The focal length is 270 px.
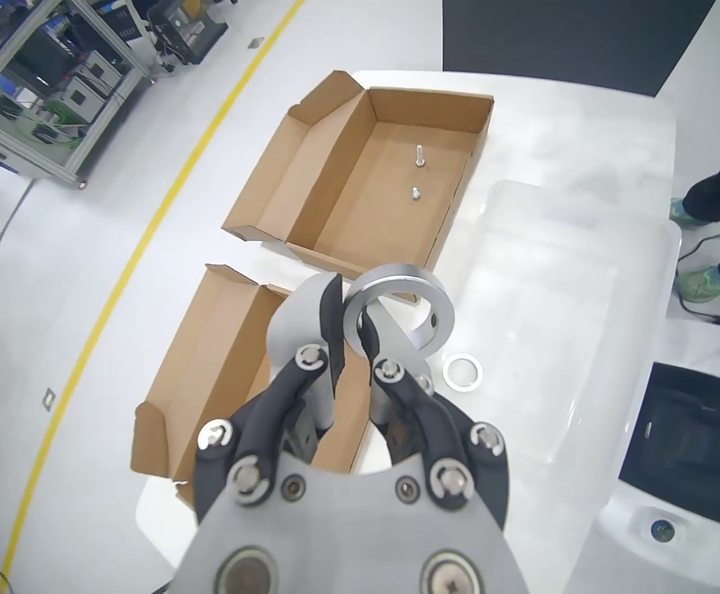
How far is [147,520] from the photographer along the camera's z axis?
0.431m

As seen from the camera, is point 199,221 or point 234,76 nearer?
point 199,221

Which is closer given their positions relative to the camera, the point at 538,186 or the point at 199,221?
the point at 538,186

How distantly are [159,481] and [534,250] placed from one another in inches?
28.12

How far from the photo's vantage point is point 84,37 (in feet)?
6.584

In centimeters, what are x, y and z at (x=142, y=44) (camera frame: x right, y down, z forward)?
(-212.8, -261.5, 245.4)

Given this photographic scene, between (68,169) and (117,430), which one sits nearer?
(117,430)

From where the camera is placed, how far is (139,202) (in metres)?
1.915

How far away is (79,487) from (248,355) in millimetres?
2001

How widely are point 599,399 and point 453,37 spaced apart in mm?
1230

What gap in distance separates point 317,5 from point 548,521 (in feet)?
10.407

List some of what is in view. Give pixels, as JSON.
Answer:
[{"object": "thick metal ring", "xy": [402, 301]}]

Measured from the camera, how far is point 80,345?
1.694 m

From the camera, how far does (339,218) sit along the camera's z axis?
0.477 metres

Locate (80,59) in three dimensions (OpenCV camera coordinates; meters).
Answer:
(-2.328, -2.071, 1.990)

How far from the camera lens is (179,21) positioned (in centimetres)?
204.1

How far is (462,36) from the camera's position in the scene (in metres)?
0.893

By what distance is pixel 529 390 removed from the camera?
1.077ft
